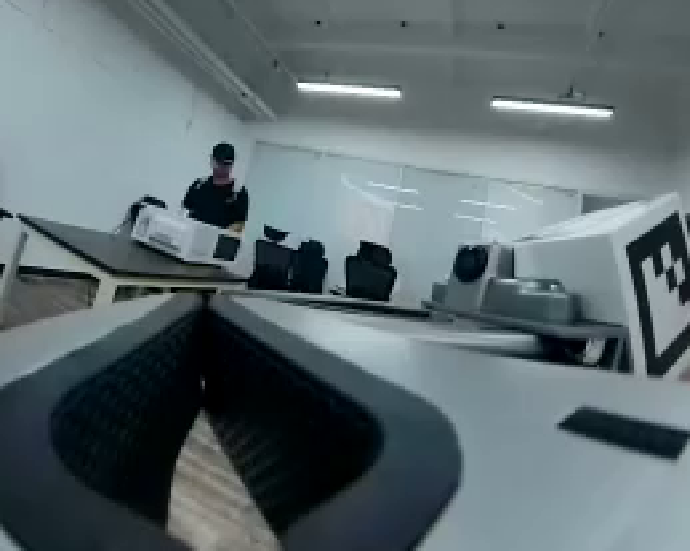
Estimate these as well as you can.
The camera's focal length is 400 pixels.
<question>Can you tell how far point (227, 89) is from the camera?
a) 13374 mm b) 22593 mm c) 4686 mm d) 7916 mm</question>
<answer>c</answer>
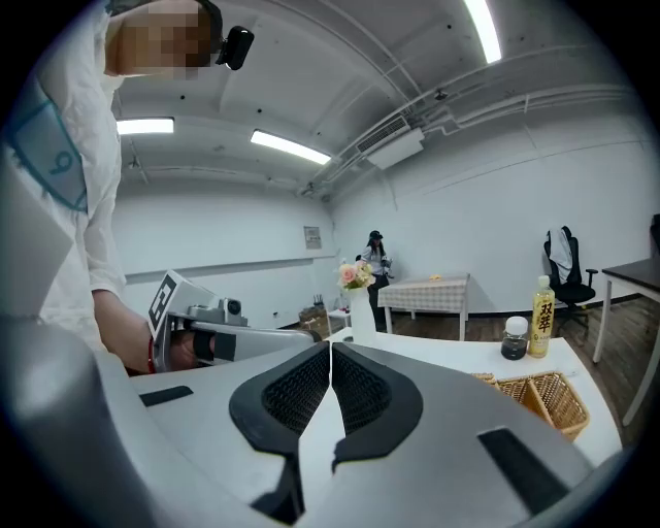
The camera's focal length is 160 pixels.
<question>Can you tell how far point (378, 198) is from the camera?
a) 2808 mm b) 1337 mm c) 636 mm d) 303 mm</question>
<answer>a</answer>
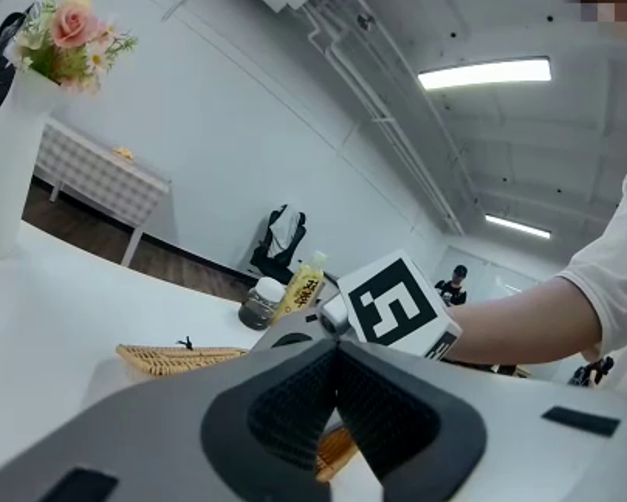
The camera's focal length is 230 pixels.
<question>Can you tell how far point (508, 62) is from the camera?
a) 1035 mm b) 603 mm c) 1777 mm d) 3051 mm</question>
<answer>a</answer>
